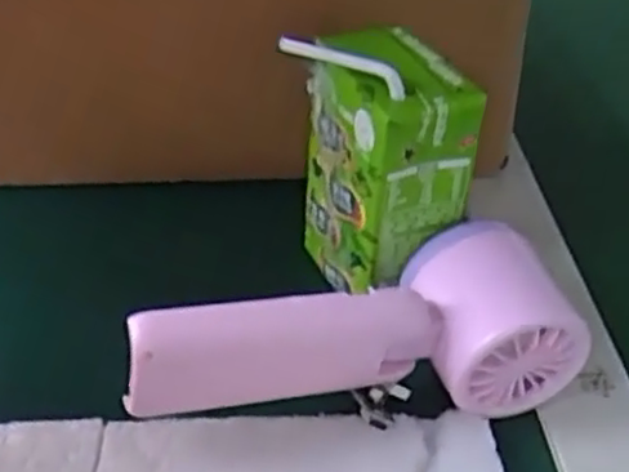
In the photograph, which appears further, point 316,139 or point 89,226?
point 89,226

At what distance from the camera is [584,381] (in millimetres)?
346

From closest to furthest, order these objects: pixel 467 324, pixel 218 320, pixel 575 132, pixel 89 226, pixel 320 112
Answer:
pixel 218 320, pixel 467 324, pixel 320 112, pixel 89 226, pixel 575 132

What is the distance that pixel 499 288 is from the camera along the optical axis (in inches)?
12.42

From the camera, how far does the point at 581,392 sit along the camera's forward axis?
13.48 inches

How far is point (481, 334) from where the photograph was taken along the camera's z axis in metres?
0.308

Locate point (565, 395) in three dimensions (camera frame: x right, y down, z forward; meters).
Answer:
(0.098, 0.062, 0.342)

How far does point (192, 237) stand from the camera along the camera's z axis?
41.3 centimetres

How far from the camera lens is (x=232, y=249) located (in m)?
0.420

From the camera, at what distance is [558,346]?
1.029 ft

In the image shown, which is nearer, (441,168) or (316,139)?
(441,168)

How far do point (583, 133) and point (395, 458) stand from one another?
2.894ft

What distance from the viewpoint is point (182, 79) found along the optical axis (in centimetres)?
40.4

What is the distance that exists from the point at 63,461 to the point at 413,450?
0.126 meters

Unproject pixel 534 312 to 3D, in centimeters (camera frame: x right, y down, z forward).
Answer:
(7.6, 2.6, 30.3)

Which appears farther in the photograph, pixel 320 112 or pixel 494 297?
pixel 320 112

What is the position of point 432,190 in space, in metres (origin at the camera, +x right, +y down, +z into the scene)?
(0.044, -0.017, 0.329)

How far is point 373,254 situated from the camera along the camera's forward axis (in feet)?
1.108

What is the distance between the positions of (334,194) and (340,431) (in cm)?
9.4

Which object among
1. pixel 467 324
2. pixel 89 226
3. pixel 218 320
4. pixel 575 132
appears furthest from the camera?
pixel 575 132

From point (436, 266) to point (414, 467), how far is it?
74 millimetres

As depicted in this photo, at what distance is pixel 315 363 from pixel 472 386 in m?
0.059

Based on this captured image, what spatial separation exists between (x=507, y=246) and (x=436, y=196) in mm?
32
